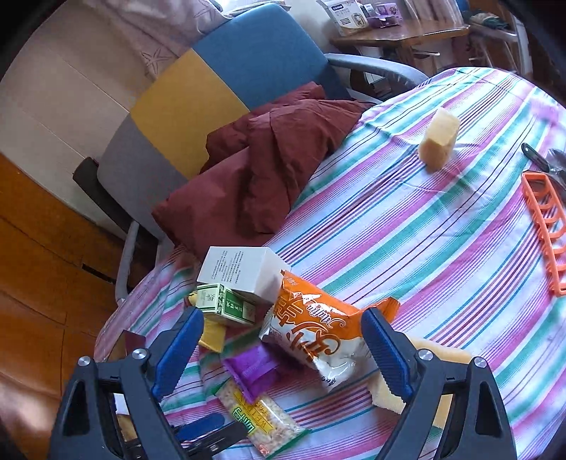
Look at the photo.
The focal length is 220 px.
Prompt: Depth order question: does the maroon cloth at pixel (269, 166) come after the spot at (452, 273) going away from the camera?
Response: Yes.

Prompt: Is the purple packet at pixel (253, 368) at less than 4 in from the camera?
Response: No.

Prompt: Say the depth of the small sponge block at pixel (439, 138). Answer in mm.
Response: 165 mm.

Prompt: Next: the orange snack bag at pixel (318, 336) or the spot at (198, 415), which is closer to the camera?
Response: The orange snack bag at pixel (318, 336).

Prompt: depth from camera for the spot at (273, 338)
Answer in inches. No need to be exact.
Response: 7 in.

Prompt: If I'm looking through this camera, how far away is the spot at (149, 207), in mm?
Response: 964 mm.

